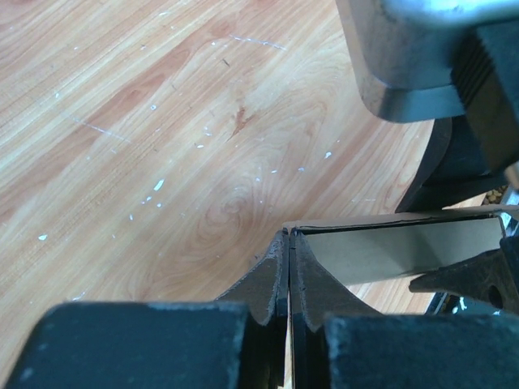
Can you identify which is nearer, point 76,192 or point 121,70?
point 76,192

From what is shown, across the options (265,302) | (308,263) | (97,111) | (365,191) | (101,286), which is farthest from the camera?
(365,191)

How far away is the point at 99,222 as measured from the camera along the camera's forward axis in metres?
0.221

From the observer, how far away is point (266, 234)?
243 mm

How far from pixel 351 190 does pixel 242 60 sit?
130 millimetres

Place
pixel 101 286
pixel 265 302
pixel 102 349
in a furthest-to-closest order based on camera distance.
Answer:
1. pixel 101 286
2. pixel 265 302
3. pixel 102 349

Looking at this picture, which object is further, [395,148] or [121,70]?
[395,148]

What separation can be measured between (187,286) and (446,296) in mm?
203

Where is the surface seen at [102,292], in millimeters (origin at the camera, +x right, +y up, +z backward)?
(-91, -58, -212)

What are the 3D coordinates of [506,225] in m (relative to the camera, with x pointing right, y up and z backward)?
(0.126, -0.016, -0.167)

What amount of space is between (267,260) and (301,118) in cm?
18.2

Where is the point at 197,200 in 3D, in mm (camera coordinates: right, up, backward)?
(-40, -4, -238)

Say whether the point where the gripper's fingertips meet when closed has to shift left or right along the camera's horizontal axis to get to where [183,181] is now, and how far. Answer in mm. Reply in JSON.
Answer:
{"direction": "left", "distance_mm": 63}

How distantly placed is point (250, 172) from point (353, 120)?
10.0 centimetres

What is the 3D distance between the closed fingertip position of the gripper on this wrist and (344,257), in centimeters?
2.7

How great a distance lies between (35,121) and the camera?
225mm

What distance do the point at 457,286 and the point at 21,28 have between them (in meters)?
0.289

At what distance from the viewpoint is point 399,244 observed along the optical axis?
157mm

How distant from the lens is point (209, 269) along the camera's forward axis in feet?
0.753

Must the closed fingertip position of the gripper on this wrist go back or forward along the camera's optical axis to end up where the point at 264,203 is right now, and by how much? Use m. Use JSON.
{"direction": "forward", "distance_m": 0.099}

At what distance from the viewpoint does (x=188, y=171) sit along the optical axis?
0.790ft

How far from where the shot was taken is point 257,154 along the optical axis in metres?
0.255

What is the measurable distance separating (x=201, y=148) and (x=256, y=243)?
0.247 ft

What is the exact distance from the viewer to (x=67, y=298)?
208mm

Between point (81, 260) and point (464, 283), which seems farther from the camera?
point (81, 260)

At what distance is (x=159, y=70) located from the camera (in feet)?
0.826

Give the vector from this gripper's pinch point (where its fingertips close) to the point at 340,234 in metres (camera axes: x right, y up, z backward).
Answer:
(0.023, 0.001, -0.005)
